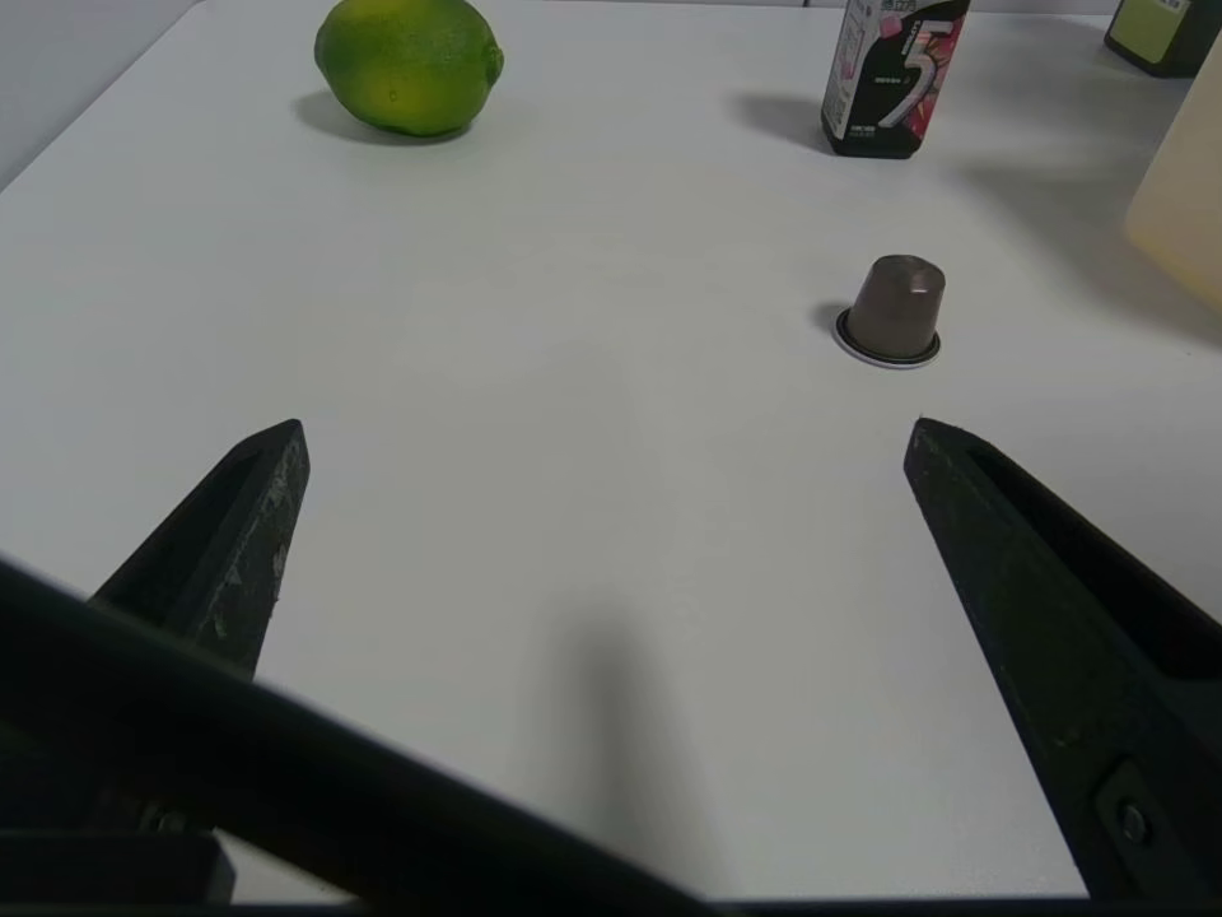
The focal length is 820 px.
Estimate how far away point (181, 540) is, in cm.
10.8
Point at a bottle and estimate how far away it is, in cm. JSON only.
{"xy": [895, 42], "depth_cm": 40.6}
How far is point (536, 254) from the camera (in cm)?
38.2
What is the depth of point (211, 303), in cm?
35.5
